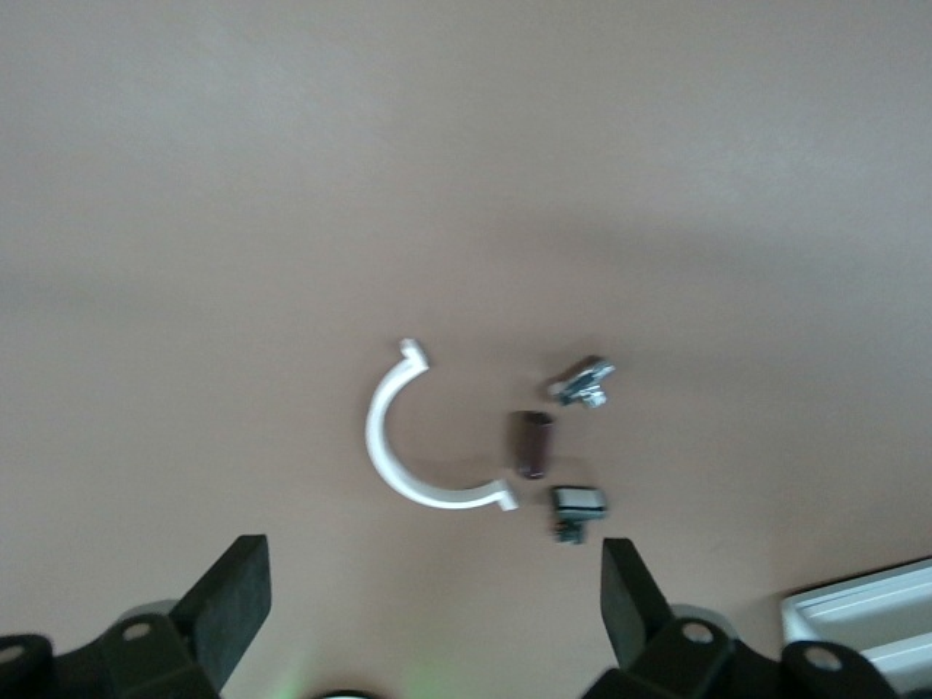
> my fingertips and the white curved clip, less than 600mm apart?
Yep
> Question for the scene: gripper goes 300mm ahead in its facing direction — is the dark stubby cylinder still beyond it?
Yep
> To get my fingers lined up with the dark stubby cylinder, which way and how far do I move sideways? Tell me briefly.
About 70mm to the right.
